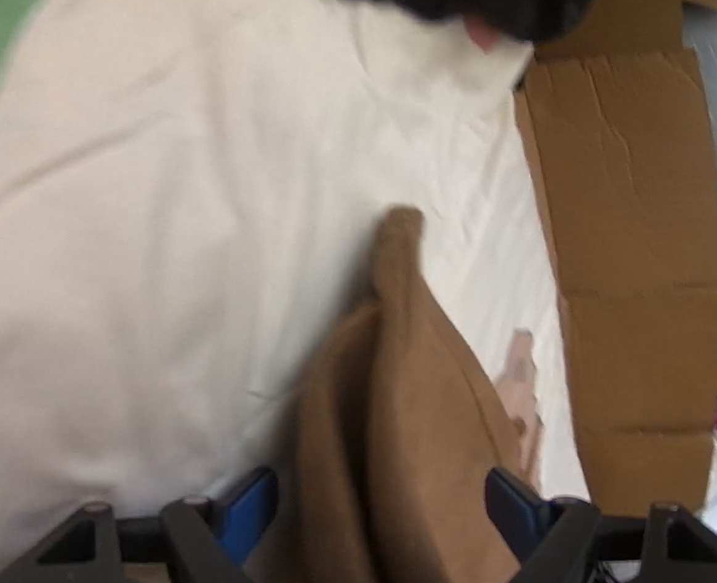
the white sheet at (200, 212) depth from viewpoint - 125 millimeters.
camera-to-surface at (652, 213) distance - 460 millimeters.
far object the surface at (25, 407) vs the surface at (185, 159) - The surface at (185, 159).
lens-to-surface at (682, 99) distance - 392 millimeters.
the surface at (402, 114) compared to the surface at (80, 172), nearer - The surface at (80, 172).
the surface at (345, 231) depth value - 181 millimeters.
